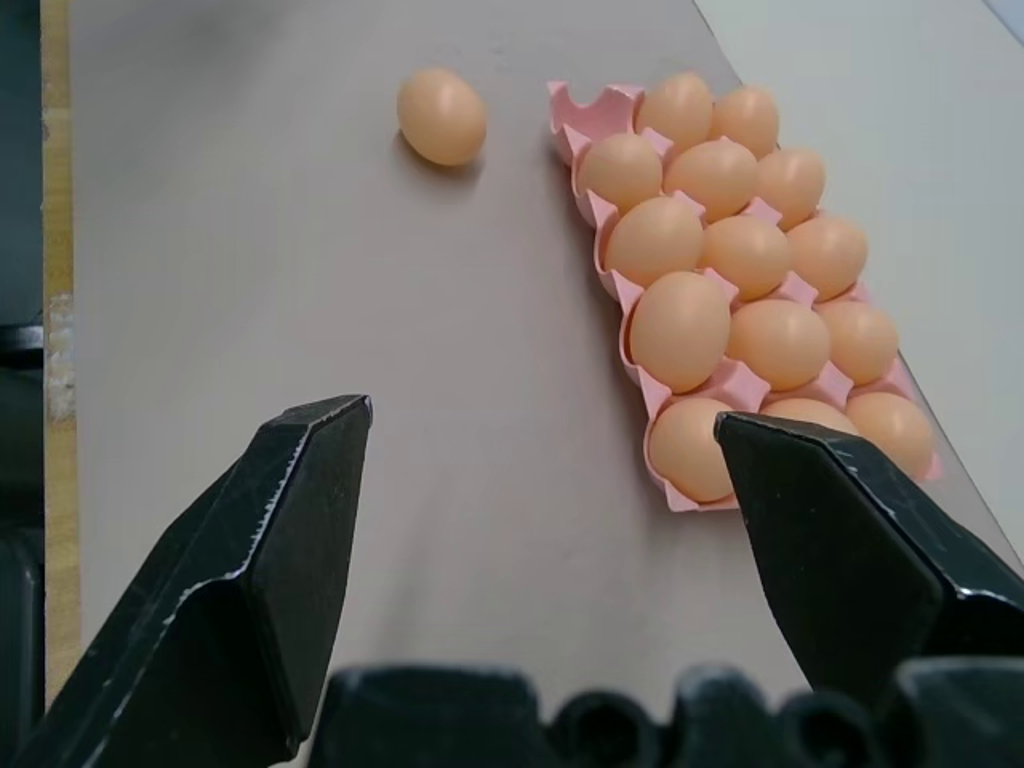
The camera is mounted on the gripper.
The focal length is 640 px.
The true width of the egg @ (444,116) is 0.040 metres.
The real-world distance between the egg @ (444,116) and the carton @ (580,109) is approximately 0.089 metres.
